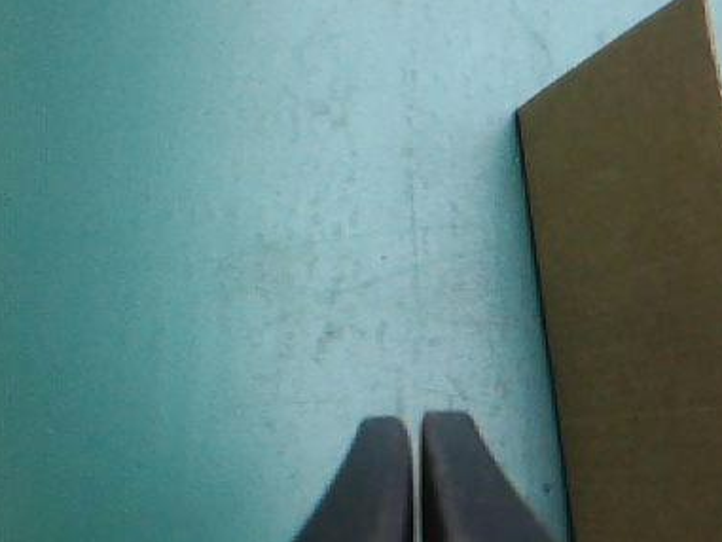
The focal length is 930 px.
What's the distance to the surface at (702, 387) from the camera position?
0.255 m
What's the distance to the surface at (118, 398) from the camera position?
0.300 m
What's the distance to the surface at (122, 36) from the camera position?
0.322 m
What's the distance to the surface at (237, 343) from the camera position?
0.309 m
What's the distance to the surface at (2, 450) from the camera position?
0.292 m
What's the distance to the surface at (129, 518) from the camera position?
0.294 m
